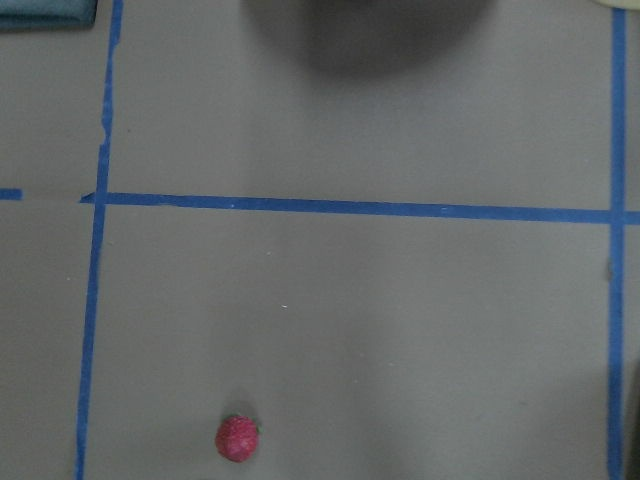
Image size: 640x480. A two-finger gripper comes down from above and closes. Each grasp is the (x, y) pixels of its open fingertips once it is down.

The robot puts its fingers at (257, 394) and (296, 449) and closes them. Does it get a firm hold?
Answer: No

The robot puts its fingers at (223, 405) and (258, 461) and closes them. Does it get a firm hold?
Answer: Yes

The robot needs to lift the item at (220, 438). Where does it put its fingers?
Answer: [[214, 410], [266, 458]]

